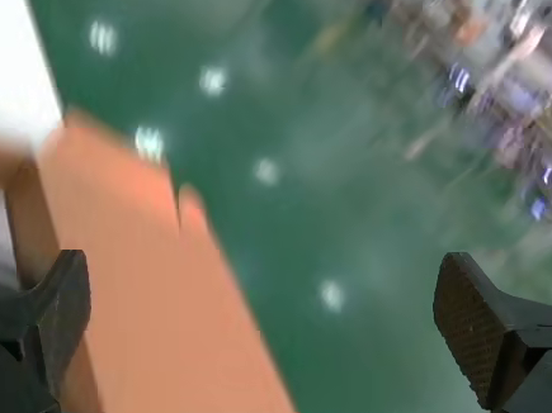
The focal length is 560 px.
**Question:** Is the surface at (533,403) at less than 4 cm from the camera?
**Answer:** No

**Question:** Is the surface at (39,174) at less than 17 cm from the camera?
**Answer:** No

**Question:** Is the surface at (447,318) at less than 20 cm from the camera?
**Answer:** Yes

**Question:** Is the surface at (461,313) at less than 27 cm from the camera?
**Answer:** Yes

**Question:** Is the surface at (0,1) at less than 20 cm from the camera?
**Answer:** No

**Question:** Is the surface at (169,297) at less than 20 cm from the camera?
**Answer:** No

